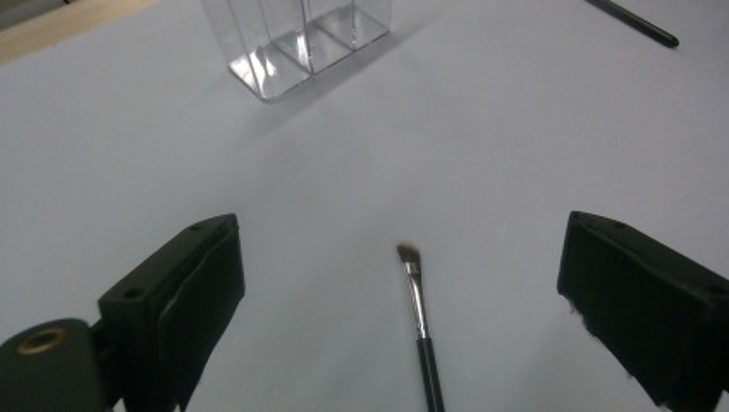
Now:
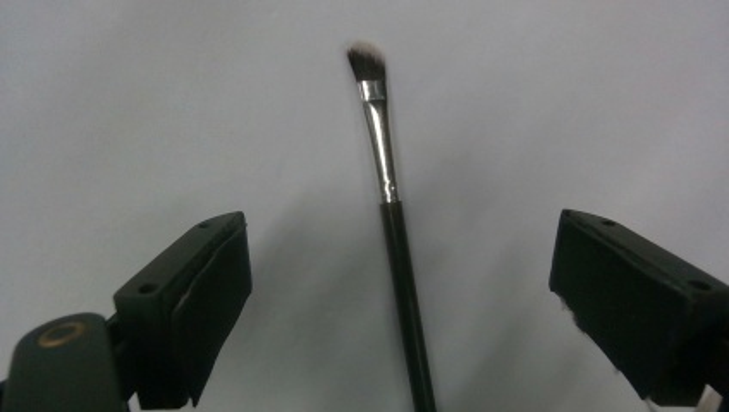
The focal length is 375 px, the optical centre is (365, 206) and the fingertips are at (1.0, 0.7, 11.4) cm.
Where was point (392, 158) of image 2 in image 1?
[425, 311]
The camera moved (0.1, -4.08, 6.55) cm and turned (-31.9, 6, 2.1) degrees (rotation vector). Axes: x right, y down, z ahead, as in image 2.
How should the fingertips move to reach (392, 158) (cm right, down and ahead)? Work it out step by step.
Match in image 1: (425, 311)
Lens distortion: small
Corrected for the turn = (425, 311) rotated by (31.9, -6, -2.1) degrees = (384, 95)
Disparity in y = 95 - 158 = -63 px
Pixels from centre = 95 - 206 = -111 px
Depth = (focal length * move down - pixels from centre * move ahead) / disparity = (375 * (-4.08) - (-111) * 6.55) / (-63) = (-1530 - (-727.05)) / (-63) = -802.95 / (-63) = 12.7 cm
Right of the camera = (x - centre x) * depth / focal length = (392 - 365) * 12.7 / 375 = 0.9 cm
Down from the camera = (y - centre y) * depth / focal length = (158 - 206) * 12.7 / 375 = -1.6 cm
Offset = (right, down, depth) - fingertips = (0.9, -1.6, 12.7) - (1.0, 0.7, 11.4) = (-0.1, -2.3, 1.3) cm
Between the fingers? no
